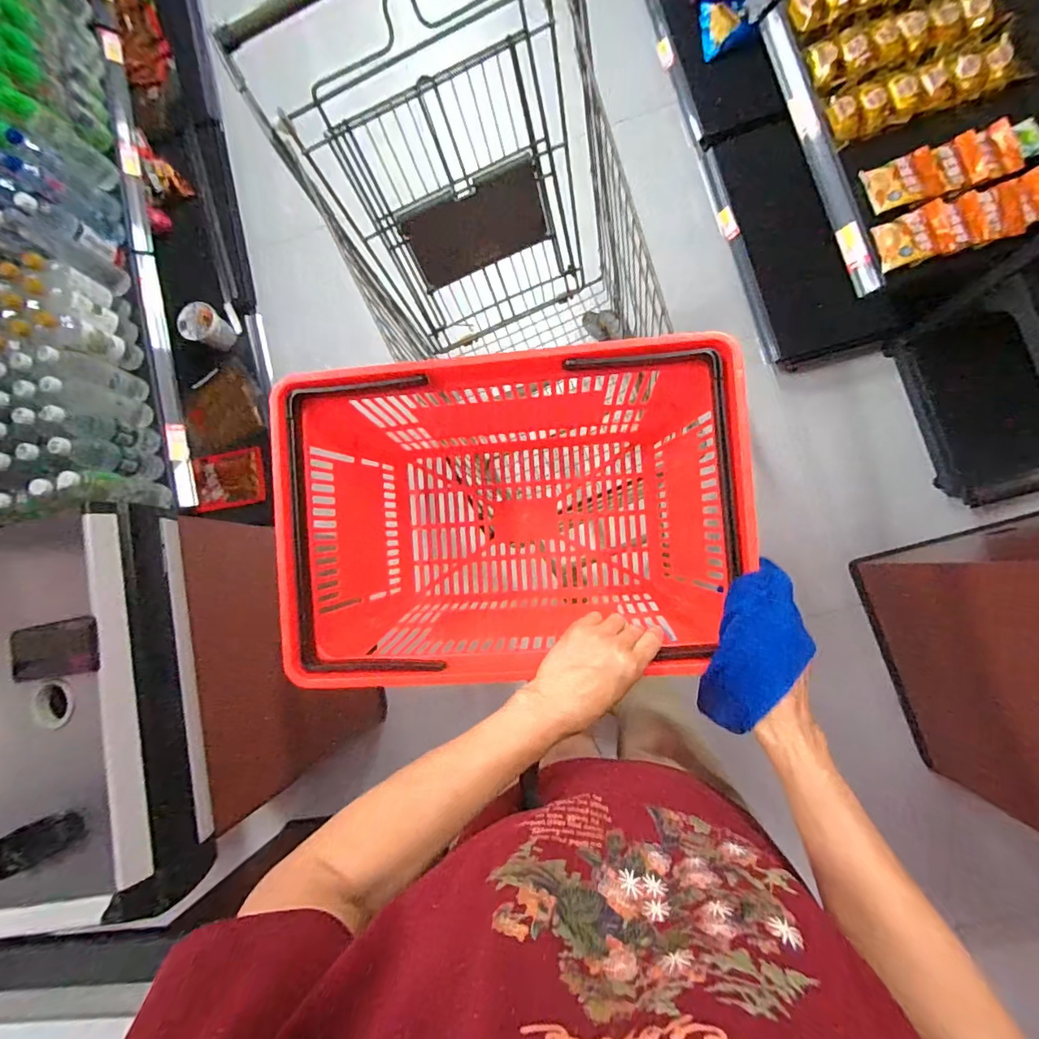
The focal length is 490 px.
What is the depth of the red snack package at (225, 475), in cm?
142.8
